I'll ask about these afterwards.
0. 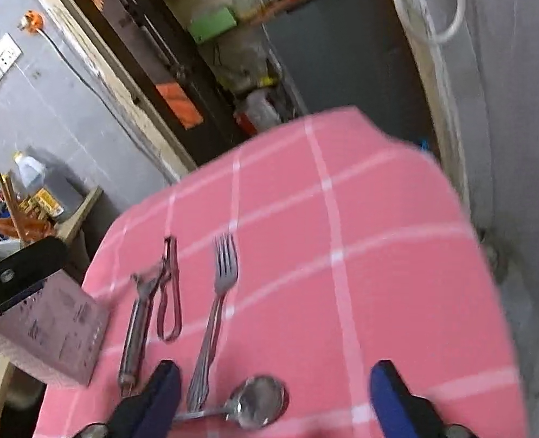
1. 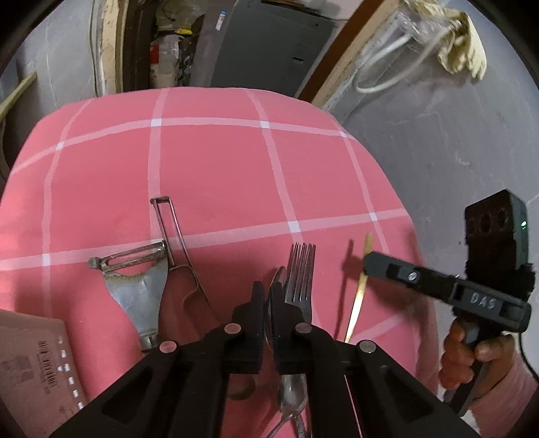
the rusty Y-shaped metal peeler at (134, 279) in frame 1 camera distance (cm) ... 11.3
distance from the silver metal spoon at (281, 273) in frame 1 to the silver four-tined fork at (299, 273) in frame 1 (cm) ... 1.5
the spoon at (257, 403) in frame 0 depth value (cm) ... 17.5
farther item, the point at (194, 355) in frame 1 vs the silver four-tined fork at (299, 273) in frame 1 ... silver four-tined fork at (299, 273) in frame 1
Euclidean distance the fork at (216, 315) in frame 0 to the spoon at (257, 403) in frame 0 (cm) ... 9.6
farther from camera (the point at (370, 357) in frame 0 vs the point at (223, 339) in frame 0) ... point at (223, 339) in frame 0
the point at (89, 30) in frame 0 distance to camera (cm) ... 64.3
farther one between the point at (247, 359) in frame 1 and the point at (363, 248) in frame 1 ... point at (363, 248) in frame 1
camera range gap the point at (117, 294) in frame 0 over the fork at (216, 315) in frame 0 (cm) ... 12.5
